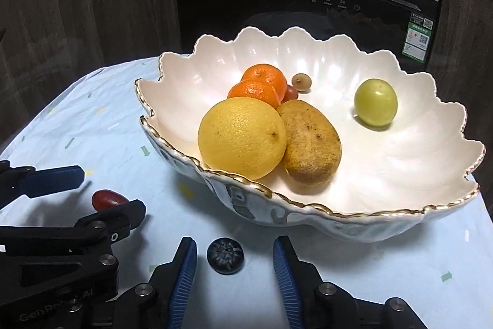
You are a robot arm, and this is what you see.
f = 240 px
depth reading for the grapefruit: 0.133 metres.
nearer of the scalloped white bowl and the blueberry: The blueberry.
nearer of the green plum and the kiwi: The kiwi.
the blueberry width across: 0.022 metres.
